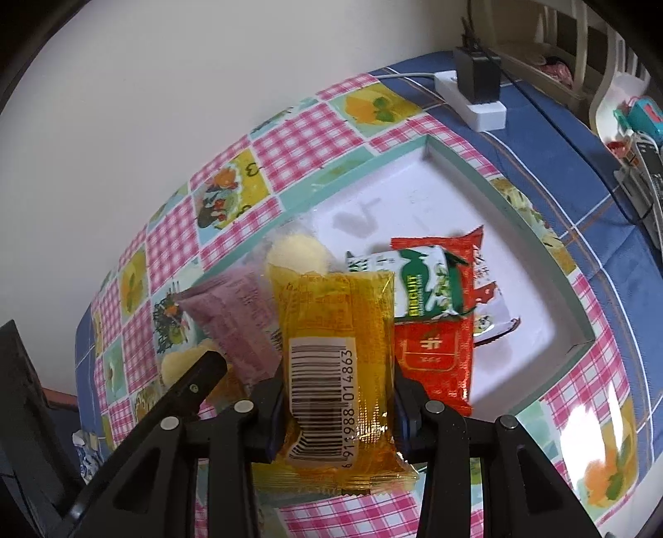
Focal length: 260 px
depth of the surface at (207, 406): 22 centimeters.
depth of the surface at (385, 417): 8 centimeters.
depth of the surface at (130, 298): 34 centimeters.
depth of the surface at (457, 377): 13 centimeters.
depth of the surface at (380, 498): 15 centimeters.
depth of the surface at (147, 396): 26 centimeters.
